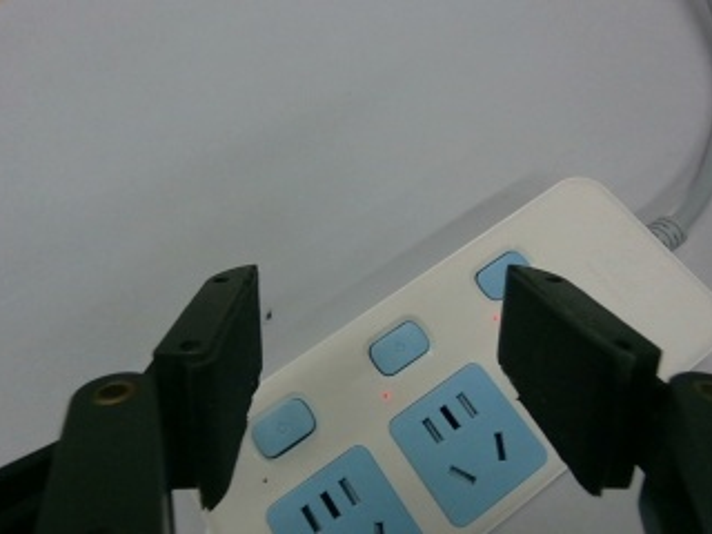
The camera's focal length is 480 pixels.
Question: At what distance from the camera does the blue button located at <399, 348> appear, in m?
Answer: 0.151

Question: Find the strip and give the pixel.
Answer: <608, 234>

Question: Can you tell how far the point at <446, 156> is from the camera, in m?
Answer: 0.211

